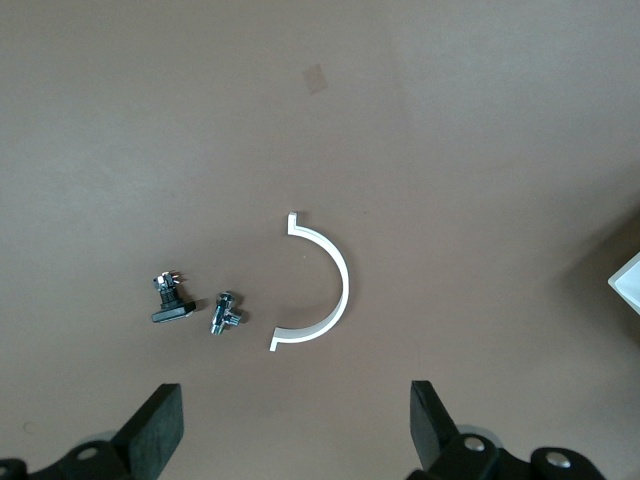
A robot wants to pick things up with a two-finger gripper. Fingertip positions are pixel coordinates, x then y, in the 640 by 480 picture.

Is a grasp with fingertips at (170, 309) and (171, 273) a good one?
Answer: No

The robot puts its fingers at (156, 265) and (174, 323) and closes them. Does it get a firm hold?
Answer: Yes

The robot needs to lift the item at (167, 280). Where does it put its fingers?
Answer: [[157, 268], [187, 320]]

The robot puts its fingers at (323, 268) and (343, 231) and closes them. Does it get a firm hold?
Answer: Yes

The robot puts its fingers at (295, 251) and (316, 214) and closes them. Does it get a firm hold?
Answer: No

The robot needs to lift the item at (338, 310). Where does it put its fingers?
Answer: [[334, 290], [355, 294]]

